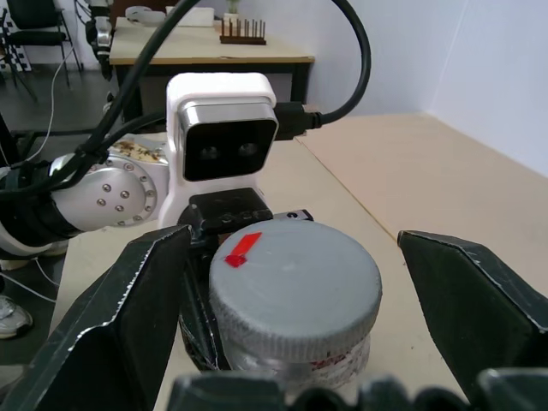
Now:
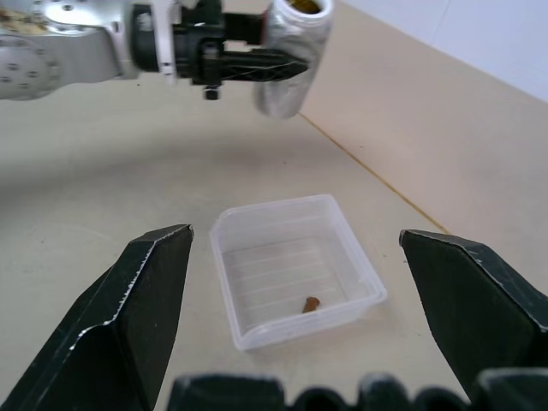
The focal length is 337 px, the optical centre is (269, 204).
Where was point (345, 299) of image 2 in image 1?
out of view
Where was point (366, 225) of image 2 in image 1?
out of view
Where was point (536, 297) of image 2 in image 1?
on the gripper
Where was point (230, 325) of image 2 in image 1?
out of view
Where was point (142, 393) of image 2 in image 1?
on the gripper
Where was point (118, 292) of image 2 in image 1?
on the gripper
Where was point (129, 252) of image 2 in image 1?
on the gripper
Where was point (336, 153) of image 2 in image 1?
hidden
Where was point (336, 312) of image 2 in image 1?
out of view
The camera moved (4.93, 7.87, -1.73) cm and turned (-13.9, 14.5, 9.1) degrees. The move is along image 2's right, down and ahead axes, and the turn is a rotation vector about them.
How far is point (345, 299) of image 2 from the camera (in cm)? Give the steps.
Same point in image 1: out of view, so can't triangulate
Depth ≈ 26.7 cm
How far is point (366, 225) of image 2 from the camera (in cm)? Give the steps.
Same point in image 1: out of view, so can't triangulate
Depth ≈ 32.6 cm
